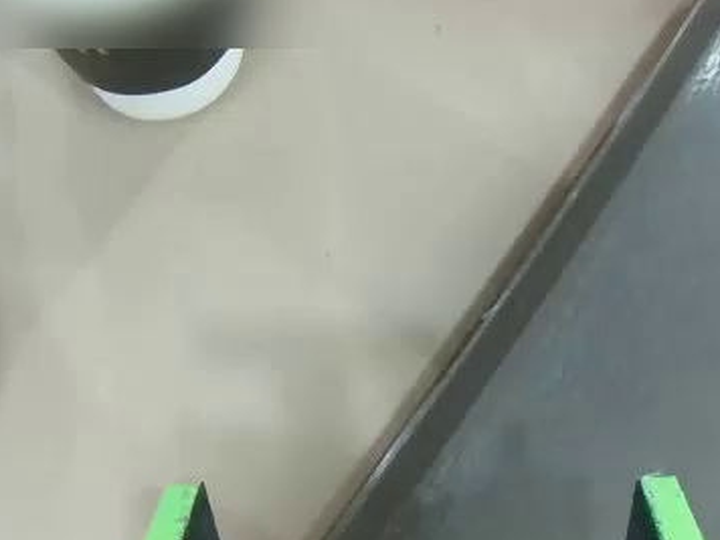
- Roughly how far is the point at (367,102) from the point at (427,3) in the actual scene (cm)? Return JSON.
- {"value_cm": 4.9}
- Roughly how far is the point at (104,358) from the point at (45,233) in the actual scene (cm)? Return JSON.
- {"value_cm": 5.0}
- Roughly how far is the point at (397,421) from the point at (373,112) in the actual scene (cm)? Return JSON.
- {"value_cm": 11.1}
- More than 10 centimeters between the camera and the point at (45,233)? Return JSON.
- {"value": true}
